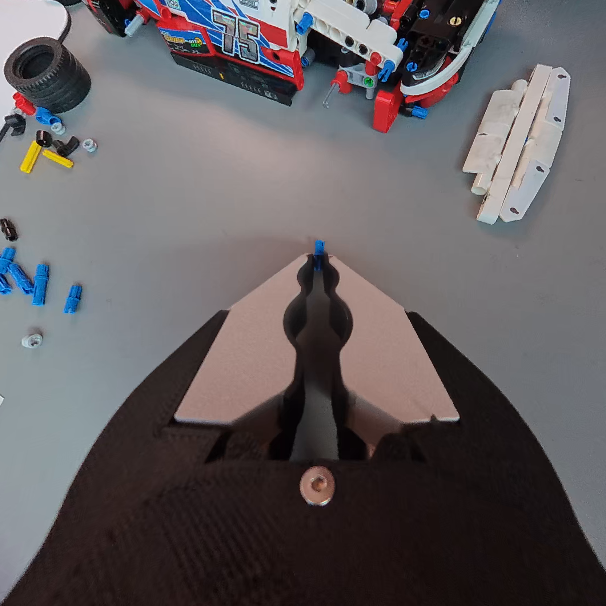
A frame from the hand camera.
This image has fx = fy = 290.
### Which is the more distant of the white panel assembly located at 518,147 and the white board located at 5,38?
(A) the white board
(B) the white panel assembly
(A)

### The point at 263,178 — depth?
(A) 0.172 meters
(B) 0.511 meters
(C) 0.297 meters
(A)

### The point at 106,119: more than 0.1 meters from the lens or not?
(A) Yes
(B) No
(A)

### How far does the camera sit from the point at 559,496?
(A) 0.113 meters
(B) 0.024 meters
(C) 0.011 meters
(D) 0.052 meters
(D)

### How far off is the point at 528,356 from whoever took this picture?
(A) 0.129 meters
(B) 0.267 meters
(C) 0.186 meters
(A)

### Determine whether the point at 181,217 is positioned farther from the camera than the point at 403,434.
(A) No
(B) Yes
(B)

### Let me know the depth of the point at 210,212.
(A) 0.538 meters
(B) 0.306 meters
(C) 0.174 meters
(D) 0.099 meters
(C)

